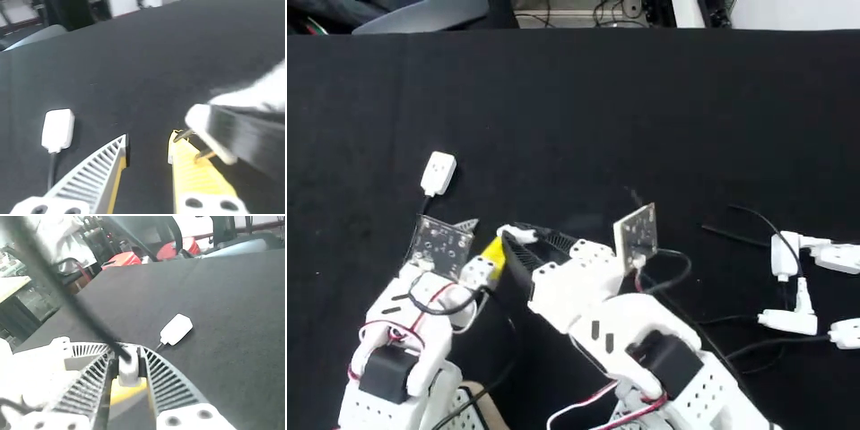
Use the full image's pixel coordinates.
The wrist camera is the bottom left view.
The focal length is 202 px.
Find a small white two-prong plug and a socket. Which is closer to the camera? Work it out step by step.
Small white two-prong plug: at (128, 366), depth ≈ 11.5 cm
Socket: at (177, 328), depth ≈ 31.7 cm
Comparison: 11.5 < 31.7
Closer to the camera: small white two-prong plug
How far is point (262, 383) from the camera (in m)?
0.219
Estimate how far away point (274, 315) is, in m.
0.273
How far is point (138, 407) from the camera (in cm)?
26.5
